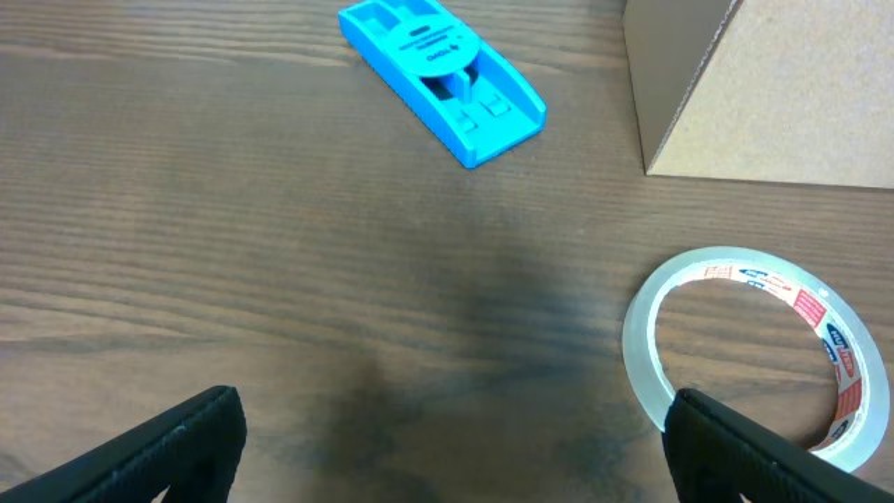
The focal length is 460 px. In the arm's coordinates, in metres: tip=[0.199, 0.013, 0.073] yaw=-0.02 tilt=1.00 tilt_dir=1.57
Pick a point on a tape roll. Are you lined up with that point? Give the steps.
Tape roll: pixel (721, 263)
Going straight down, the gripper lands at: (452, 461)
Offset right in the image: about 0.116 m
Offset up in the image: about 0.078 m
Image right, in the arm's axes = (cos(yaw), sin(yaw)) = (cos(-0.02), sin(-0.02)) = (1.000, -0.020)
Image up, in the arm's axes = (-sin(yaw), cos(yaw)) = (0.020, 1.000)
Move = offset right * image right + offset up * image up = 0.116 * (1.000, -0.020) + 0.078 * (0.020, 1.000) = (0.118, 0.076) m
New position = tip + move = (0.199, 0.013) + (0.118, 0.076) = (0.317, 0.089) m
Length of the move = sqrt(0.118^2 + 0.076^2) = 0.140 m
Lined up (within 0.02 m)? 0.140 >= 0.02, so no
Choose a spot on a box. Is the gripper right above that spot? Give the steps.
Box: pixel (761, 74)
Going straight down, the gripper lands at: (452, 461)
Offset right in the image: about 0.119 m
Offset up in the image: about 0.128 m
Image right, in the arm's axes = (cos(yaw), sin(yaw)) = (cos(-0.02), sin(-0.02)) = (1.000, -0.020)
Image up, in the arm's axes = (-sin(yaw), cos(yaw)) = (0.020, 1.000)
Move = offset right * image right + offset up * image up = 0.119 * (1.000, -0.020) + 0.128 * (0.020, 1.000) = (0.122, 0.126) m
New position = tip + move = (0.199, 0.013) + (0.122, 0.126) = (0.321, 0.139) m
Length of the move = sqrt(0.122^2 + 0.126^2) = 0.175 m
Lined up (within 0.02 m)? 0.175 >= 0.02, so no
